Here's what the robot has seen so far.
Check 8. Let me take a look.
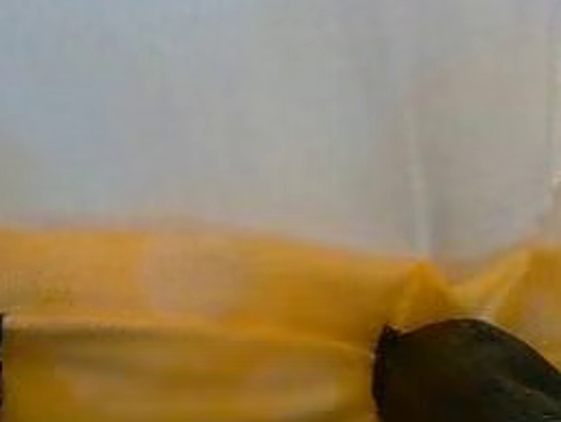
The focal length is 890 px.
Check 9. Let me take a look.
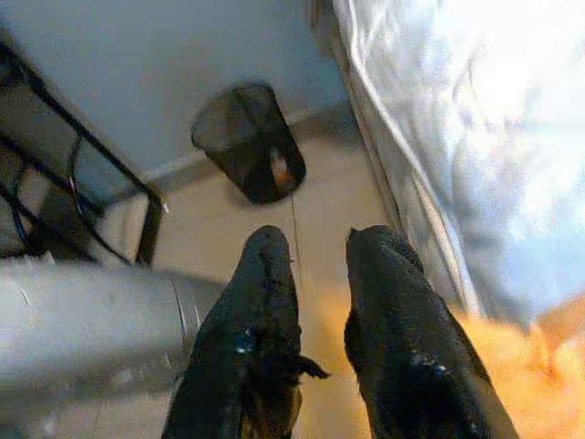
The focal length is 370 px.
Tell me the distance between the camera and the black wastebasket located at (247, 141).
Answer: 93.2 cm
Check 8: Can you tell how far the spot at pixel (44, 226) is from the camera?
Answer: 10.7 cm
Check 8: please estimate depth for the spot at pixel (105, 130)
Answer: 10.5 cm
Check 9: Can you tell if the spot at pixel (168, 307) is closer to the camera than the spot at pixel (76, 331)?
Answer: Nope
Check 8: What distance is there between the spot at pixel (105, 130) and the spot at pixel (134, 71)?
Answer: 0.8 cm
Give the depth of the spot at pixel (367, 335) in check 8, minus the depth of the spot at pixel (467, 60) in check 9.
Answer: -11.0 cm
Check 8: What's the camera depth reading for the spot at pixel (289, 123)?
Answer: 10.6 cm
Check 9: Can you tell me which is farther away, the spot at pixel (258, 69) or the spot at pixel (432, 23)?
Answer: The spot at pixel (258, 69)
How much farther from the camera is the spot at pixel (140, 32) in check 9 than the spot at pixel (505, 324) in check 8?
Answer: 80.3 cm
